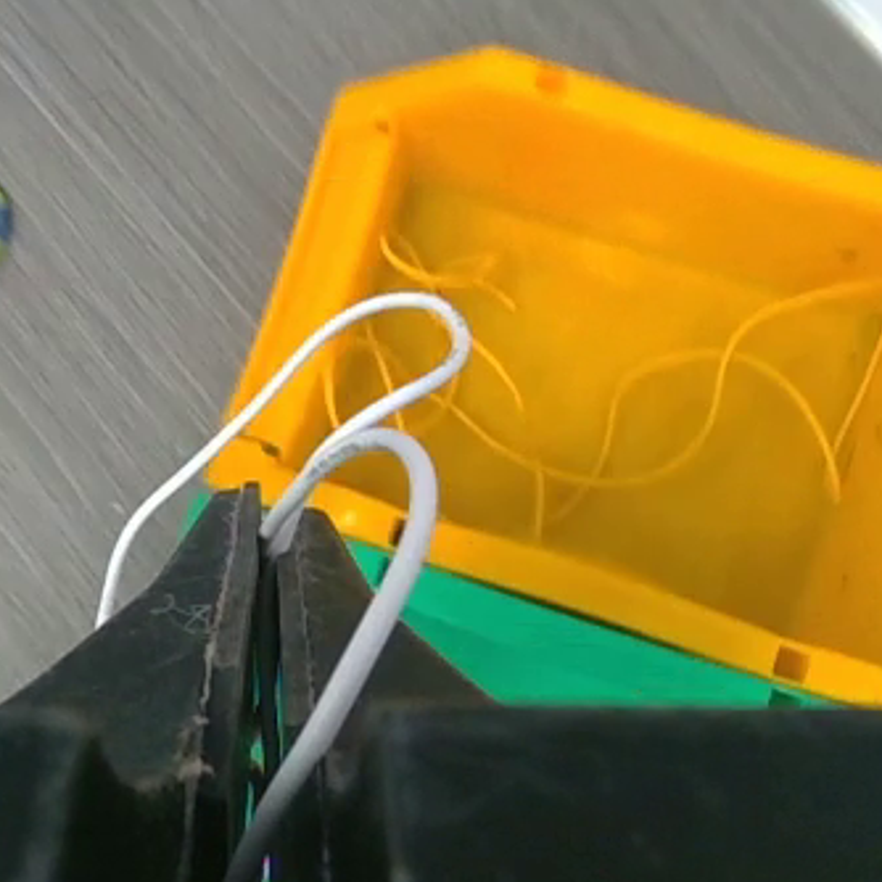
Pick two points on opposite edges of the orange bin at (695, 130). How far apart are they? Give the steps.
Actual size ≈ 12.0 cm
Edges: (572, 614), (723, 119)
Size in pixels = sqrt((723 - 572)^2 + (614 - 119)^2) = 518 px
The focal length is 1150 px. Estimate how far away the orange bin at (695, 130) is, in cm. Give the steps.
Depth = focal length * actual size / size in pixels = 1150 * 12.0 / 518 = 26.6 cm
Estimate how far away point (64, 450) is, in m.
0.347
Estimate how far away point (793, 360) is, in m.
0.331
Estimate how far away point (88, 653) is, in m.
0.094
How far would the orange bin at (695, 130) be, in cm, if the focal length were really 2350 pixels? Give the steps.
Depth = focal length * actual size / size in pixels = 2350 * 12.0 / 518 = 54.4 cm
